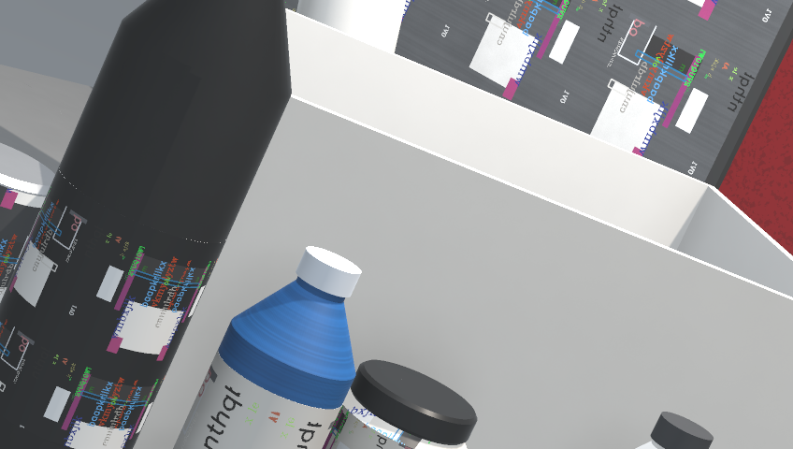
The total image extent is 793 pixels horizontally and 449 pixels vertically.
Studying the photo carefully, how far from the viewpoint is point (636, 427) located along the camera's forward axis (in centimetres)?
128.6

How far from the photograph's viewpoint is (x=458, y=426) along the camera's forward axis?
3.867 ft

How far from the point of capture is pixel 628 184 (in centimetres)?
156.0

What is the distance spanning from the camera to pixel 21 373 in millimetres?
1115

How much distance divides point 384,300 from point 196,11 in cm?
22.1

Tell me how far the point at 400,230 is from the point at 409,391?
0.09m

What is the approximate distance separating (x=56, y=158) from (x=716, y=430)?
2.299 ft

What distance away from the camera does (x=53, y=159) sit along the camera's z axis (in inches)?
71.26

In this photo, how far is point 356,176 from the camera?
1.21 meters

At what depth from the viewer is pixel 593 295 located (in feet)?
4.13

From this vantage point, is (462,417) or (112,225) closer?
(112,225)

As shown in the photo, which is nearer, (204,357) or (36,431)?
(36,431)

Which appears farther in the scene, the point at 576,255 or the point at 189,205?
the point at 576,255

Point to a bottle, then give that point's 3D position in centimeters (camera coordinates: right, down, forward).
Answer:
(281, 366), at (-5.6, 6.9, 114.1)

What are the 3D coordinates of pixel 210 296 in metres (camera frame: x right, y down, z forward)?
(-0.096, 0.038, 1.218)

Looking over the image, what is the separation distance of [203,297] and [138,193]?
0.14 m

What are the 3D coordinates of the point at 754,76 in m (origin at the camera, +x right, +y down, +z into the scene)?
(0.261, -0.108, 1.713)

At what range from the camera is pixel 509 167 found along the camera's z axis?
154.1 cm
